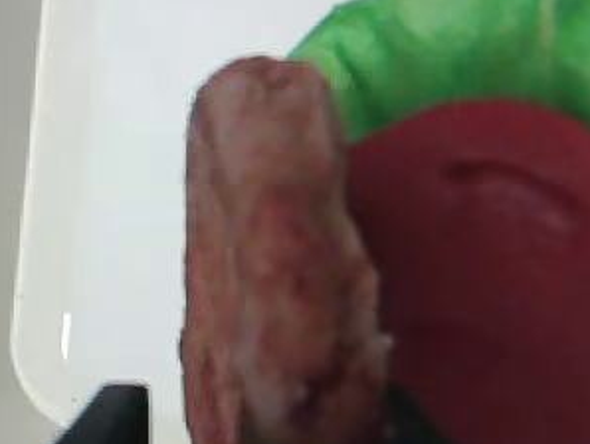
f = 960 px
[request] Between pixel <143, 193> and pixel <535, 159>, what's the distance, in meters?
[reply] Roughly 0.110 meters in a straight line.
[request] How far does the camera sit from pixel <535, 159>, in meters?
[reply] 0.146 meters or so.
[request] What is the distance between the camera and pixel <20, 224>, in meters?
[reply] Around 0.253 meters.
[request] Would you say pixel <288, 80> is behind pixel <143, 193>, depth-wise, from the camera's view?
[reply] No.
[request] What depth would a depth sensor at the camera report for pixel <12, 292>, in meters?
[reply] Roughly 0.259 meters.
